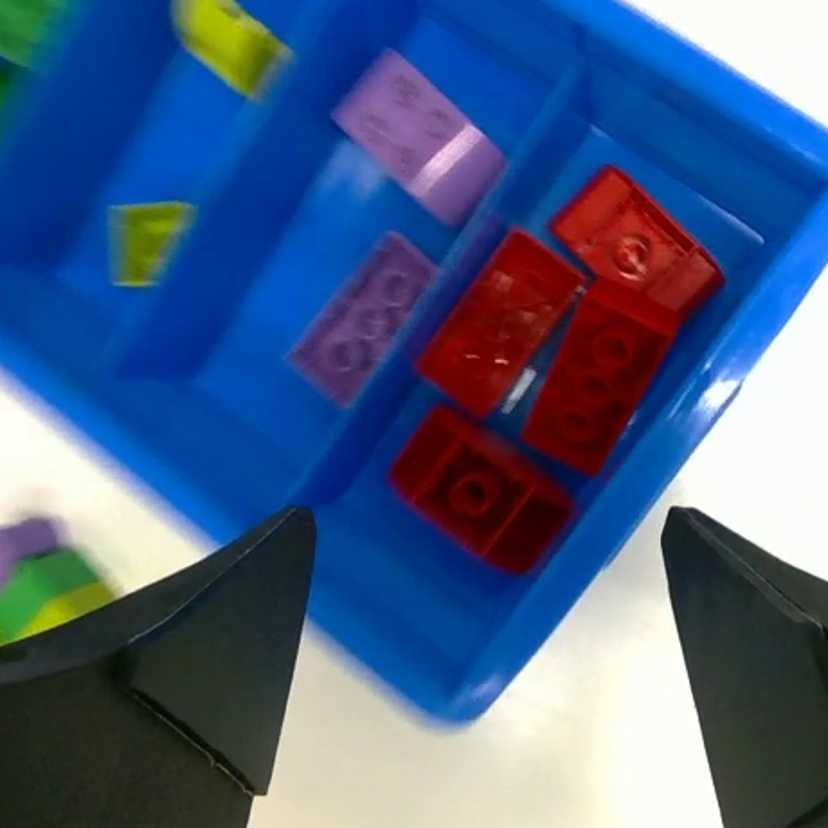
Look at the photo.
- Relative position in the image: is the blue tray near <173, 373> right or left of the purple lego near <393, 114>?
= left
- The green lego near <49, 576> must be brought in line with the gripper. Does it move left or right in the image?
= right
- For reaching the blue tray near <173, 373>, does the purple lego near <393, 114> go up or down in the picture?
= down
